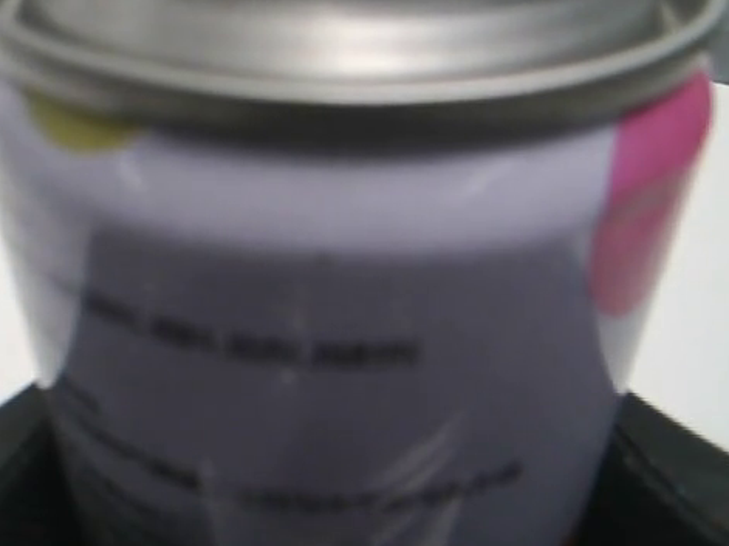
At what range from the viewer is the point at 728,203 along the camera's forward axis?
0.26 meters

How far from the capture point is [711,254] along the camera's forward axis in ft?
0.80

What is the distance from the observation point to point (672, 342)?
0.22 m

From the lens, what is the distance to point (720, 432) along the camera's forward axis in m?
0.20

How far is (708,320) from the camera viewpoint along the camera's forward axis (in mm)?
226
